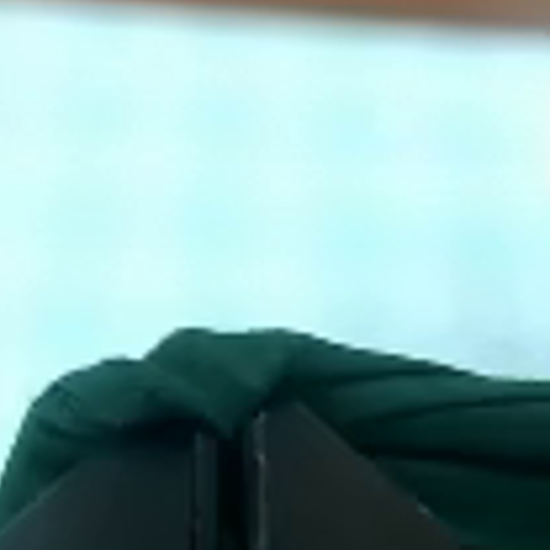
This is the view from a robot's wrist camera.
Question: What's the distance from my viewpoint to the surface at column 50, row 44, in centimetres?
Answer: approx. 76.5 cm

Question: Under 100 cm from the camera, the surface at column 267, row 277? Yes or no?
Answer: yes

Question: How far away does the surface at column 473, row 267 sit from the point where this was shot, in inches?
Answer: approx. 28.5 in

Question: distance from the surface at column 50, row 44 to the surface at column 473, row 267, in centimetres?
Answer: approx. 28.6 cm

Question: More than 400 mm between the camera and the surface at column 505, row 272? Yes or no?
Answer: yes

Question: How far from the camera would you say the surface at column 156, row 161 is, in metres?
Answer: approx. 0.736 m

